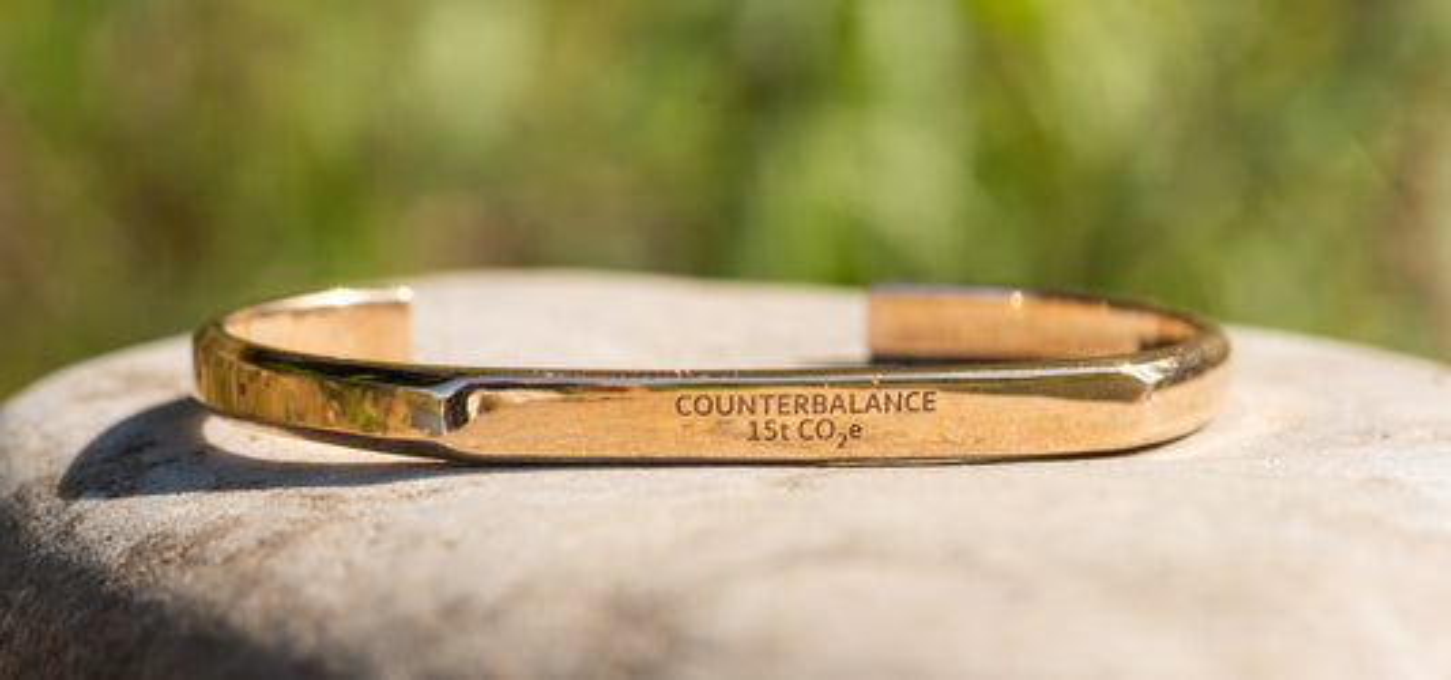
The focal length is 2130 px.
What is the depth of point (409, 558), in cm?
11.2
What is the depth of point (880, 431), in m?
0.128
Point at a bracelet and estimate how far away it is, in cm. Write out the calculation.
Position in the image: (741, 417)
Edges: (202, 393), (1223, 384)
Size in the image = sqrt((1223 - 202)^2 + (393 - 384)^2) = 1021 px
Actual size: about 6.2 cm
Distance = focal length * actual size / size in the image = 2130 * 6.2 / 1021 = 12.9 cm
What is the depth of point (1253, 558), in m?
0.107
